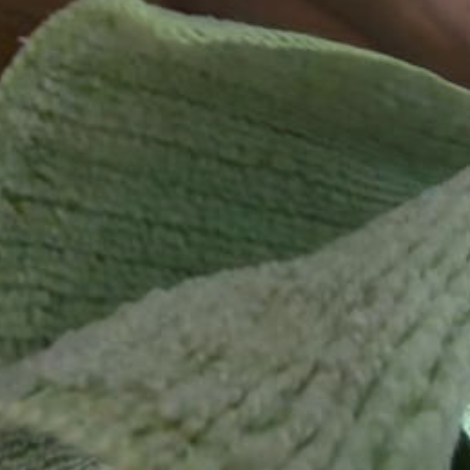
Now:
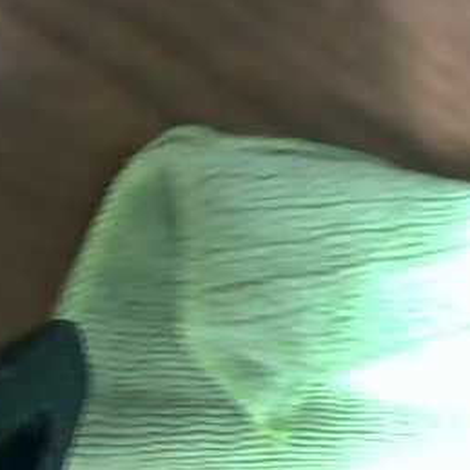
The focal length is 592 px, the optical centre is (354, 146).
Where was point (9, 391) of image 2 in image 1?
on the gripper
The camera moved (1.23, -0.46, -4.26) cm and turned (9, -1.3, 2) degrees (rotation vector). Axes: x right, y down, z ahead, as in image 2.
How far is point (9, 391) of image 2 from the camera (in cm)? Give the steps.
In image 1: it moves with the camera, so can't triangulate
Estimated depth: about 7.7 cm
